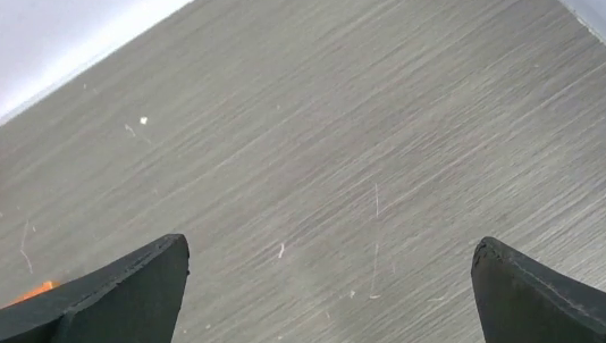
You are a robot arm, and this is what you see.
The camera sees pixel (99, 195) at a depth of 50cm.
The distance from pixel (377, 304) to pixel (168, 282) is 27cm.
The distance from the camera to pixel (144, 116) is 52cm.
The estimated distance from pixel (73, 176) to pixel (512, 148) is 42cm.
